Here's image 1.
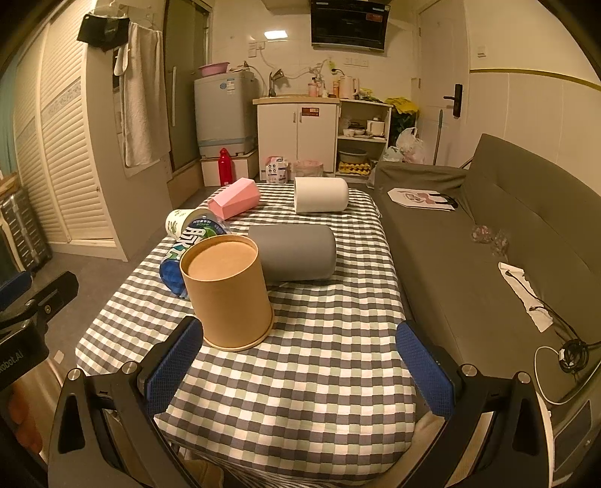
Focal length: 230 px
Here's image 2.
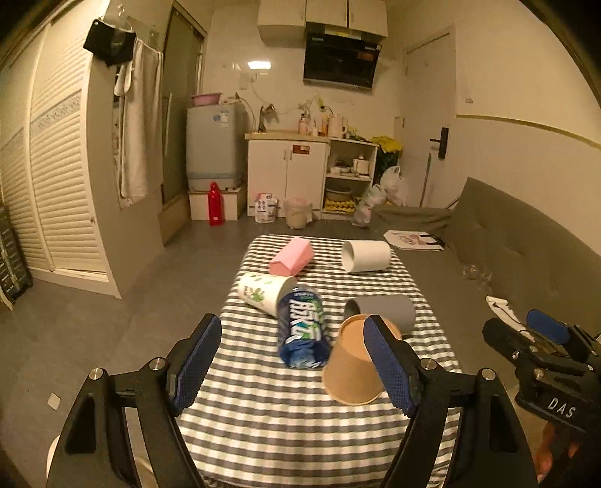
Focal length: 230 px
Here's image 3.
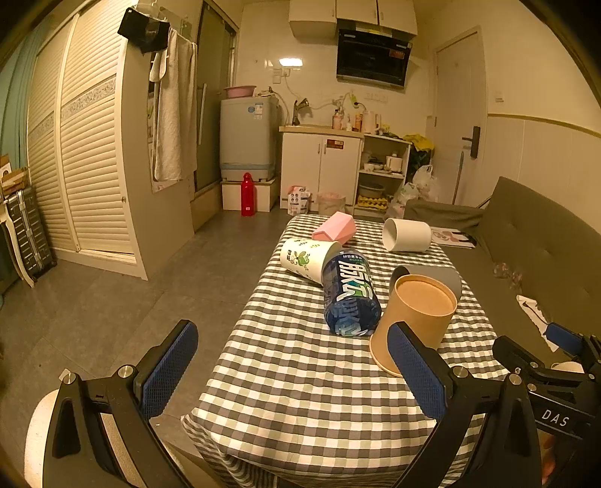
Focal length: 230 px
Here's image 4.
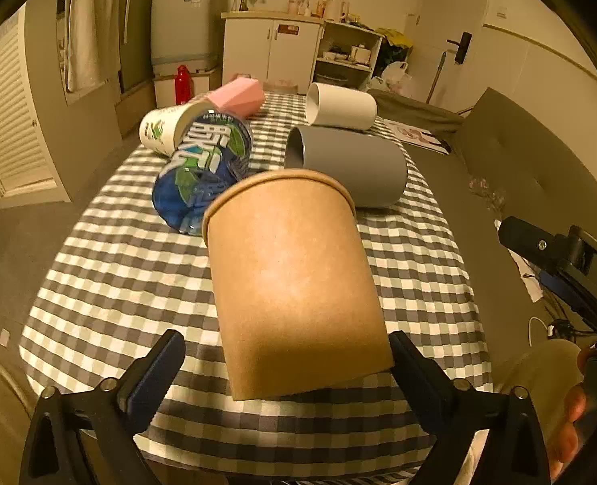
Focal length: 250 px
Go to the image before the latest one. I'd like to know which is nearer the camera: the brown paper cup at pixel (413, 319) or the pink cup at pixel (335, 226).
I'd say the brown paper cup.
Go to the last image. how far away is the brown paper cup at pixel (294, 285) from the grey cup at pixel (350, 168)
~130 millimetres
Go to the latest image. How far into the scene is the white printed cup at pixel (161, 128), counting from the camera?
Maybe 203 millimetres.
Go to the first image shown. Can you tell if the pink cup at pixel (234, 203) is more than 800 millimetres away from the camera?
no
